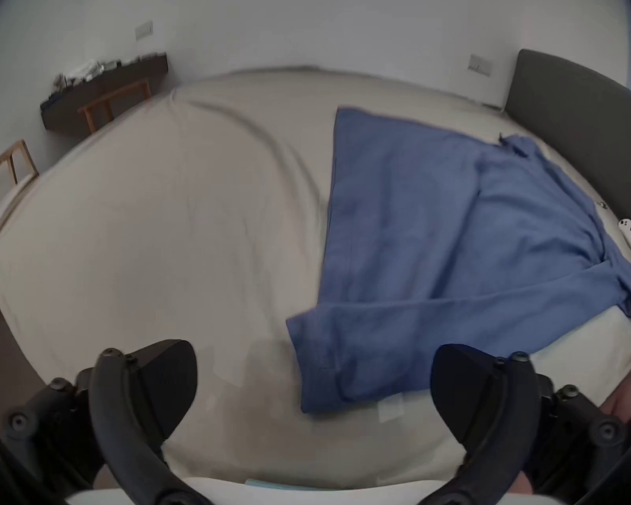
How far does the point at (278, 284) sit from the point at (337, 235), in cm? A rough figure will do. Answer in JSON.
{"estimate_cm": 7}
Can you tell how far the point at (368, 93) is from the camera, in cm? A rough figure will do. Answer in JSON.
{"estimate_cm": 59}
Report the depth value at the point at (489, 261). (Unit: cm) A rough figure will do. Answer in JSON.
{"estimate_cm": 17}
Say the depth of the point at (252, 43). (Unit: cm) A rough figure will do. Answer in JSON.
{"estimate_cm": 87}
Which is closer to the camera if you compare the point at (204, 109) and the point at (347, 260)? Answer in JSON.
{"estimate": "point at (347, 260)"}
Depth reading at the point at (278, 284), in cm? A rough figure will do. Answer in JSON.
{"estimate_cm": 16}
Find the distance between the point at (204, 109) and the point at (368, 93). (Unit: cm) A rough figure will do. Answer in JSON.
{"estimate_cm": 50}
